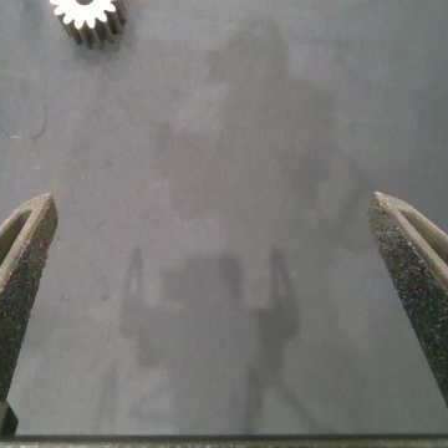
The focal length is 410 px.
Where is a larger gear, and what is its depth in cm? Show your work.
Position in the image: (92, 20)
Opposite edges: (61, 23), (123, 23)
Apparent span = 123 − 61 = 62 px
Physical span ≈ 4.6 cm
Distance from the camera = focal length × physical span ÷ apparent span = 410 × 4.6 ÷ 62 = 30.4 cm
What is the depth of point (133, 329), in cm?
30.9
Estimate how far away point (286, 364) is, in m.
0.303
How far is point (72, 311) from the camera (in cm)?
31.2
